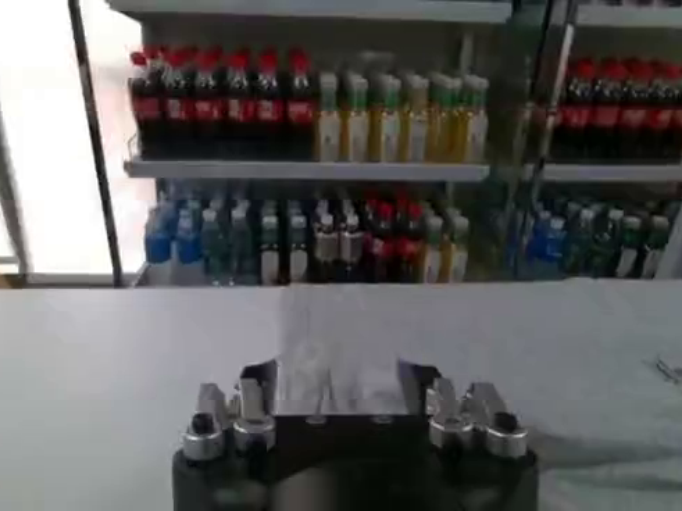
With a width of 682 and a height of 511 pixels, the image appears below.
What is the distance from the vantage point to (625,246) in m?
1.314

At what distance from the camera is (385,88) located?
1.102 metres

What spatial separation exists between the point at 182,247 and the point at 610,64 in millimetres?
1242

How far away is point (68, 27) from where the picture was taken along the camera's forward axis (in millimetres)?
1478

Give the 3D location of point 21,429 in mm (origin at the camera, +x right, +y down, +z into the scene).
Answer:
(-177, 97, 240)

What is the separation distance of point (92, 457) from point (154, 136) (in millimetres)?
984

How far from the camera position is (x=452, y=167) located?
1147mm

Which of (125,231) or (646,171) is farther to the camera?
(125,231)

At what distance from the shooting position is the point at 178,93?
40.66 inches

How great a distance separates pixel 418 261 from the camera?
4.131 feet

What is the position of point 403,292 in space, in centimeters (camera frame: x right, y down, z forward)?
(5.4, 3.3, 40.9)

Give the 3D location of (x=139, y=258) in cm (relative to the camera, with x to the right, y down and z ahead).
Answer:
(-82.3, 1.4, 182.0)

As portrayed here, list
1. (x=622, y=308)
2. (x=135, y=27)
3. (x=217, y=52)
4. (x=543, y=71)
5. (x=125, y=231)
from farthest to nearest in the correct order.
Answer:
1. (x=125, y=231)
2. (x=135, y=27)
3. (x=217, y=52)
4. (x=543, y=71)
5. (x=622, y=308)

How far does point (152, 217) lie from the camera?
3.869 feet

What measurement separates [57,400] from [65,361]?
38 millimetres

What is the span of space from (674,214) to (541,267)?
0.416 m

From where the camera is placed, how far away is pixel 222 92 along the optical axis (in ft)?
3.453

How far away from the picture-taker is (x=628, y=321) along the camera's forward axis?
15.24 inches

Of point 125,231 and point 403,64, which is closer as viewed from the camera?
point 403,64

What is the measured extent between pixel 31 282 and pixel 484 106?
180.4 cm

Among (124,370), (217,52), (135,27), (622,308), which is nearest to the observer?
(124,370)

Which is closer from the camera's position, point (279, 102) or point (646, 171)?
point (279, 102)

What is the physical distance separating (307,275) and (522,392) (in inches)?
37.85
